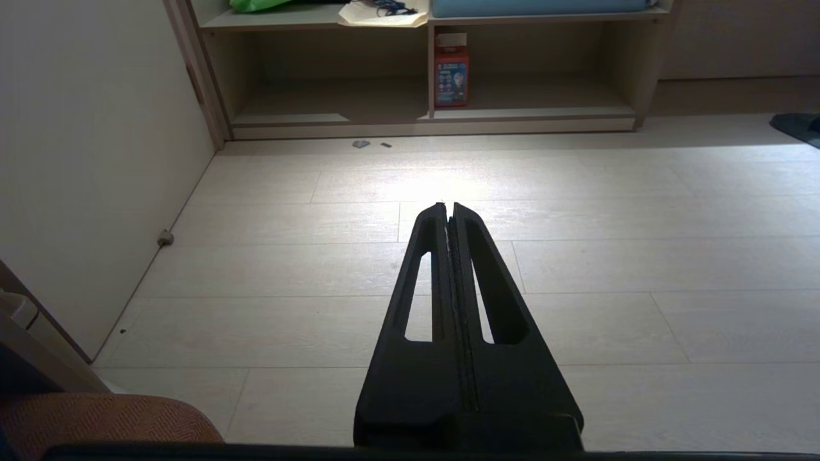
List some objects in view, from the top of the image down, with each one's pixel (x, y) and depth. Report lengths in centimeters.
1. red box: [451, 63]; 156.0 cm
2. wooden shelf: [509, 96]; 172.1 cm
3. wooden shelf: [387, 100]; 172.4 cm
4. white door: [105, 139]; 99.8 cm

